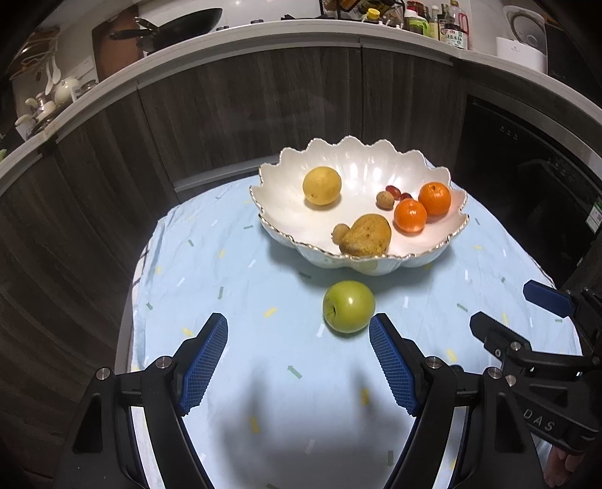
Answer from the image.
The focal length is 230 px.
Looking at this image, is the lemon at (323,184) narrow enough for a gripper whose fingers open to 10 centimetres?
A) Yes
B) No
A
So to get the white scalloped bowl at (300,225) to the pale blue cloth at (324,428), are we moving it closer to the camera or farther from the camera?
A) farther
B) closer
B
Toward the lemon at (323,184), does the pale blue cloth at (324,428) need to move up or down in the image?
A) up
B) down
A
